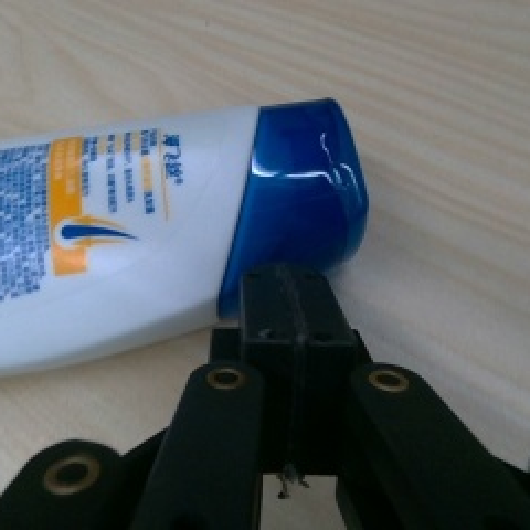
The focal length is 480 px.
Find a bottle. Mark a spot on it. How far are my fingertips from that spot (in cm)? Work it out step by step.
Where the fingertips would meet: at (269, 292), depth: about 11.2 cm
Bottle: at (29, 232), depth: about 10.7 cm
Ahead = object depth - fingertip depth = 10.7 - 11.2 = -0.5 cm
Right of the fingertips: about -5.4 cm
Down from the fingertips: about -1.4 cm
Total distance = sqrt(ahead^2 + right^2 + down^2) = sqrt((-0.5)^2 + (-5.4)^2 + (-1.4)^2) = 5.6 cm
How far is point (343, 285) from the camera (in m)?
0.133
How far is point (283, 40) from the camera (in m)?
0.172
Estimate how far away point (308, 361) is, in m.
0.075
